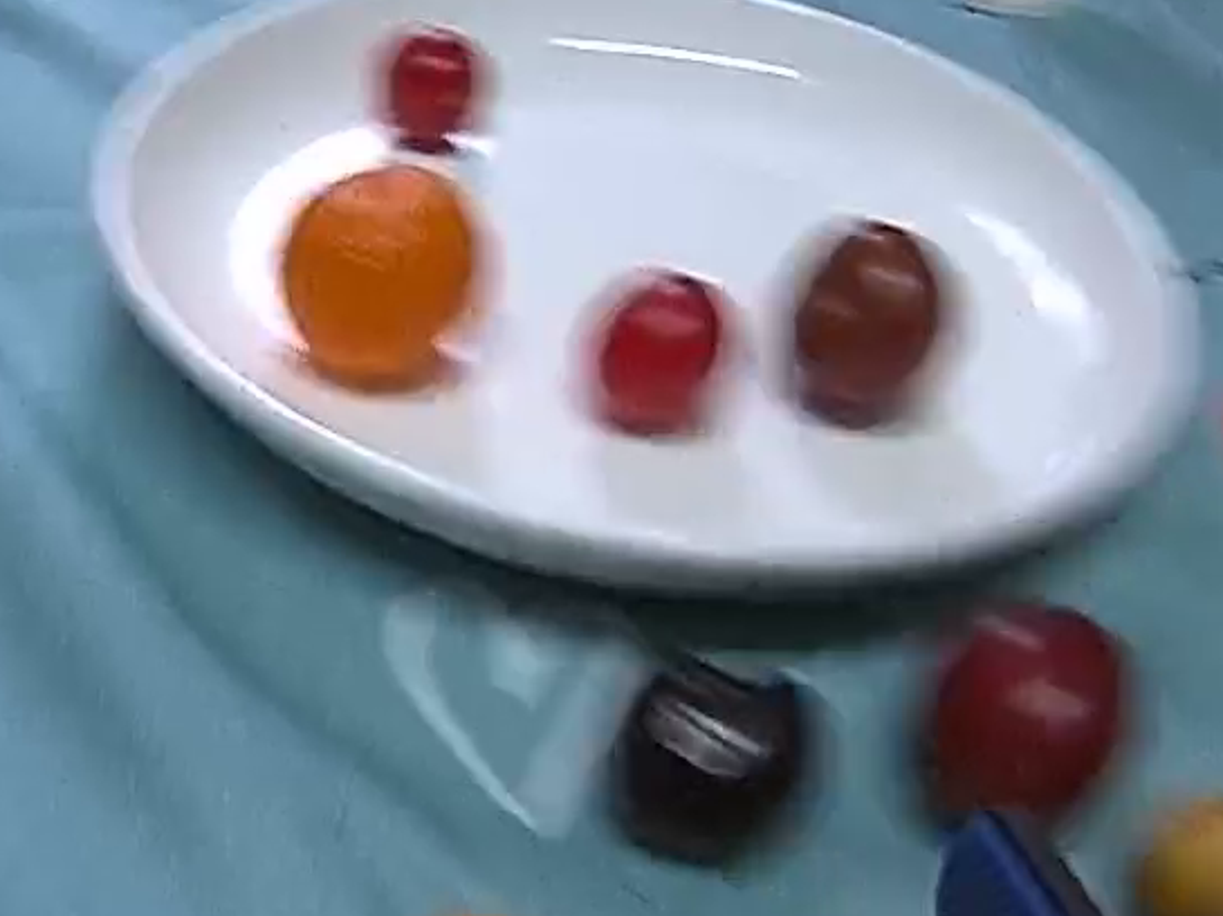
Which is it in the photo: is the white oval dish located at (665,124) to the left or to the right of the orange fruit located at (380,254)?
A. left B. right

B

From this view, does the orange fruit located at (380,254) appear narrower than 1.8 cm?
A. Yes B. No

B

